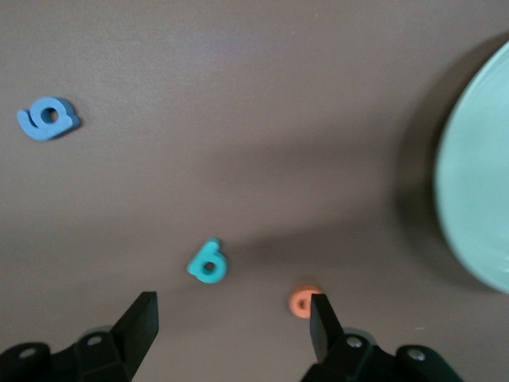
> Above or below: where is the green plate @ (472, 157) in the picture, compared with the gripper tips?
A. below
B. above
B.
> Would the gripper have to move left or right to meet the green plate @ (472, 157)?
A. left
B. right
B.
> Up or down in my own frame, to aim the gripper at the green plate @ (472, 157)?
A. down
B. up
B.
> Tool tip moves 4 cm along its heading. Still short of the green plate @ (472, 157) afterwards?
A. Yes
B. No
A.
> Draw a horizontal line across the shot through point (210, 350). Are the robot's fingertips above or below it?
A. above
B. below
A.
